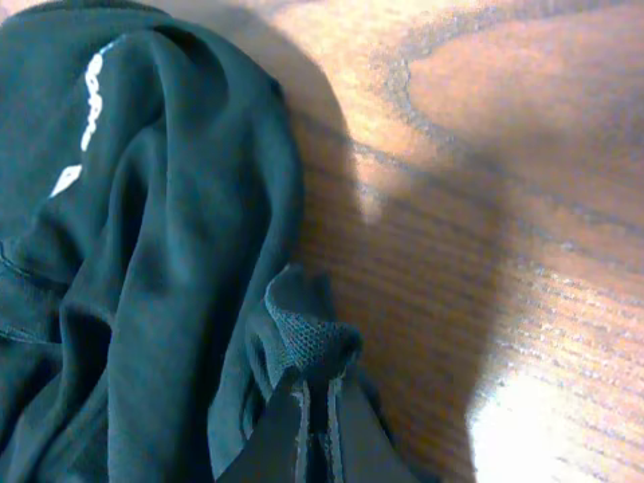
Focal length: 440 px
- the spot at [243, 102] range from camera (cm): 17.9
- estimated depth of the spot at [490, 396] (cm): 16.2
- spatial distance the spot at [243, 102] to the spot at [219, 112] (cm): 1.1
